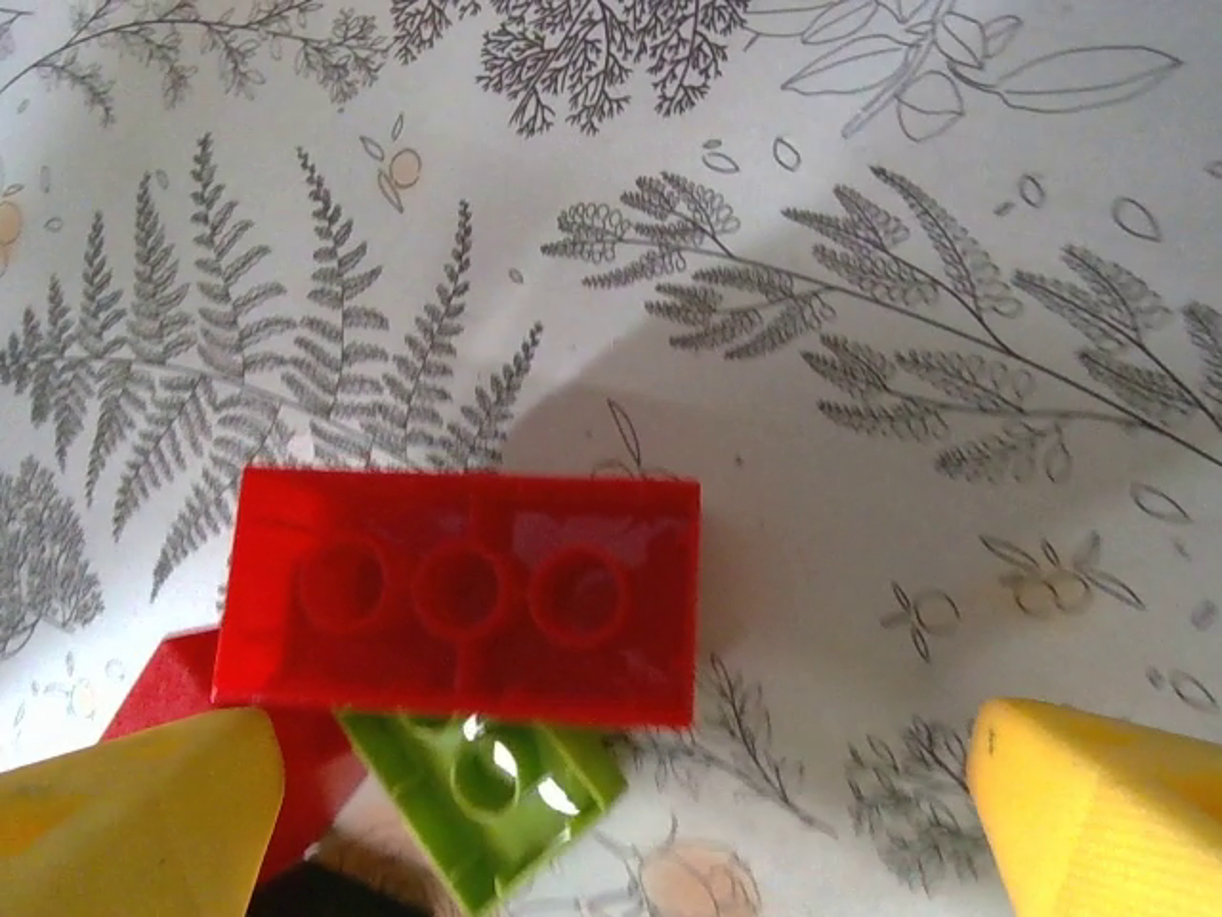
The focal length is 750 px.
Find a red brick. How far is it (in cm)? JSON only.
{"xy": [459, 597], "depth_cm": 10.0}
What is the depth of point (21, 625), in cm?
18.3
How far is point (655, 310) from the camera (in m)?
0.121
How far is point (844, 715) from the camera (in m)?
0.108
